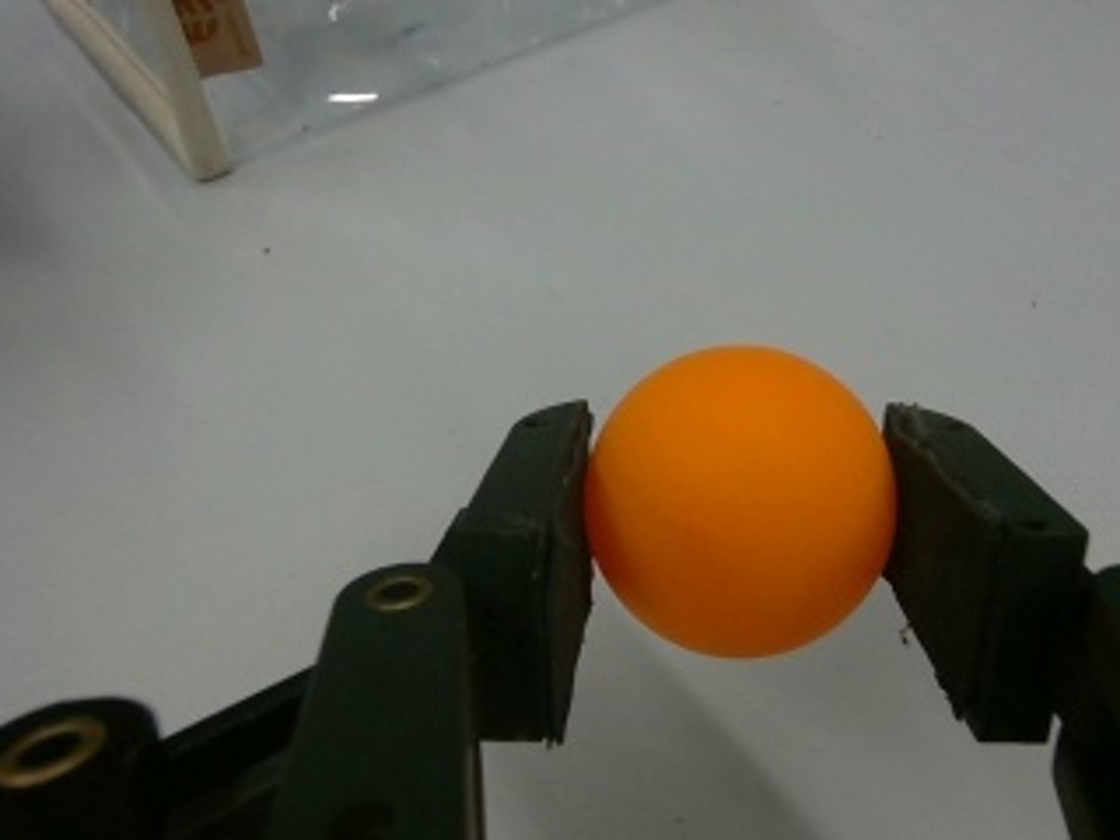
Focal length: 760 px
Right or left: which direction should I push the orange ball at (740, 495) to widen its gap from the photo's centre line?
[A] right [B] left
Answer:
[A] right
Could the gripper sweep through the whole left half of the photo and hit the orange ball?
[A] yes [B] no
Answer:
[B] no
